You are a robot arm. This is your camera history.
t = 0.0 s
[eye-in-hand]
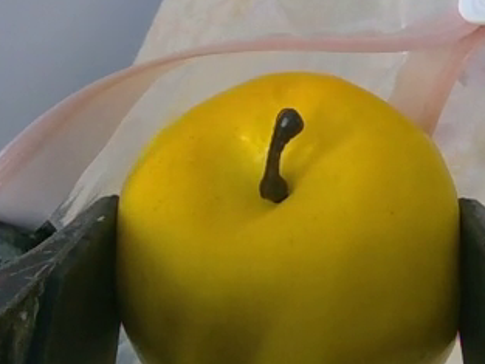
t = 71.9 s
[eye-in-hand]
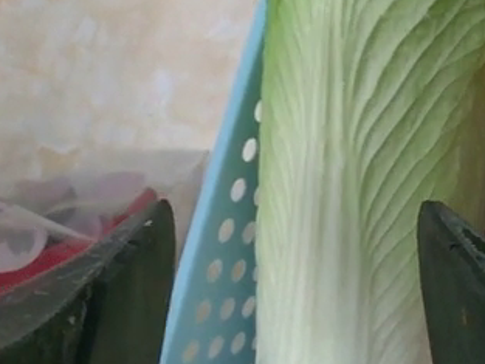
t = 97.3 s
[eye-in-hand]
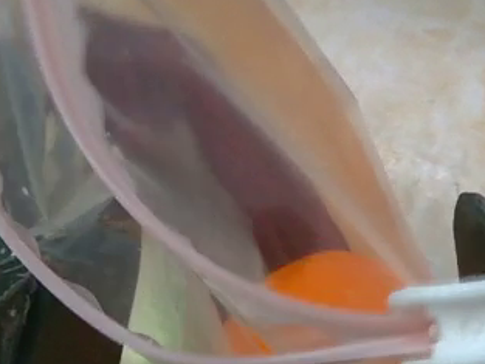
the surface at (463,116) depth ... 41.5cm
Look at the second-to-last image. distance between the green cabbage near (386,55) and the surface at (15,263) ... 18.3cm
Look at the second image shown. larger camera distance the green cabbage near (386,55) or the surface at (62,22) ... the surface at (62,22)
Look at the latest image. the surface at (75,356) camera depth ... 11.4cm
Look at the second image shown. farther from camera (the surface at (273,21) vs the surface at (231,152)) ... the surface at (231,152)
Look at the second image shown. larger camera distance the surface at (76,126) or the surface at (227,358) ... the surface at (76,126)
